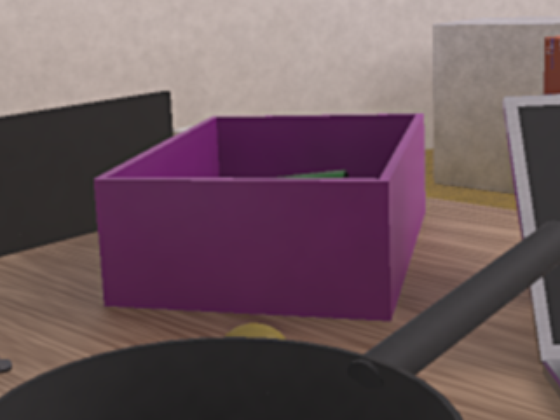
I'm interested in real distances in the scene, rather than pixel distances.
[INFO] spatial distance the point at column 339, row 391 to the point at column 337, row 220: 35.9 centimetres
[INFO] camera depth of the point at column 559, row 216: 75.2 centimetres
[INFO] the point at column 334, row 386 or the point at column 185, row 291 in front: the point at column 334, row 386
